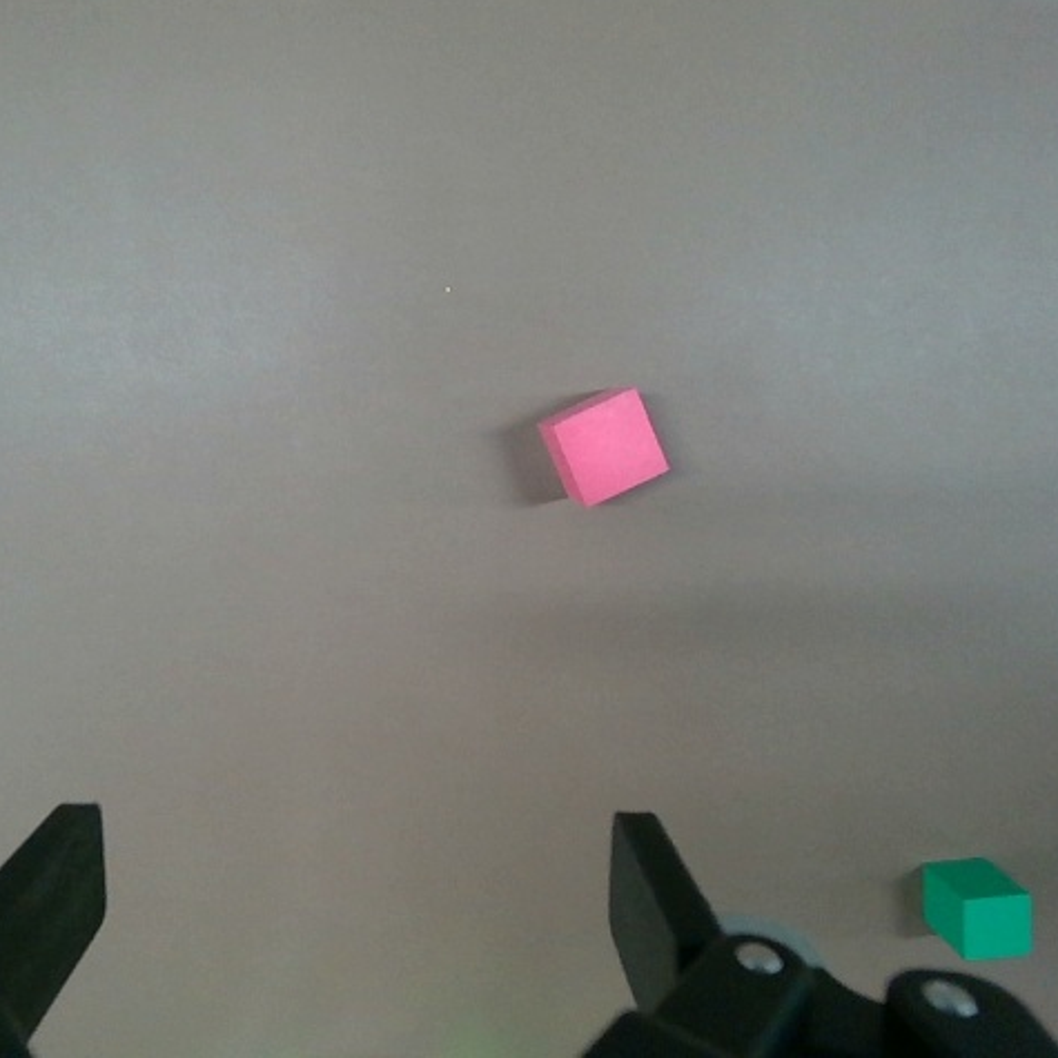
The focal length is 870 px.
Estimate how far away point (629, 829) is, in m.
0.15
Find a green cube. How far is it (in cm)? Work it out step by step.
Location: (976, 907)
Edges: (974, 858), (979, 958)
Apparent span = sqrt((979 - 974)**2 + (958 - 858)**2) = 100 px
True span ~ 7.2 cm
Depth = focal length * true span / apparent span = 870 * 7.2 / 100 = 62.6 cm
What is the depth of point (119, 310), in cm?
60.1
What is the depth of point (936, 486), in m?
0.63
